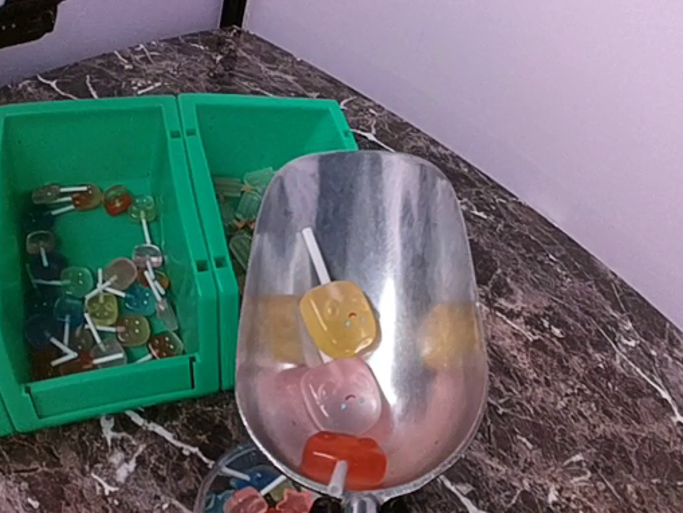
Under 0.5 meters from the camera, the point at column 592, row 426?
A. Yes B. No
A.
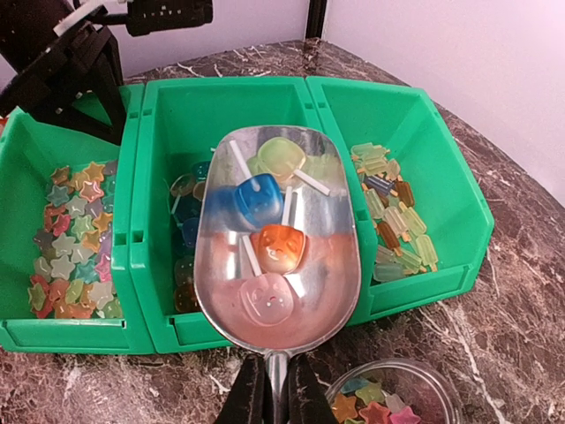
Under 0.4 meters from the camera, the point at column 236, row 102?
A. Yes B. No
A.
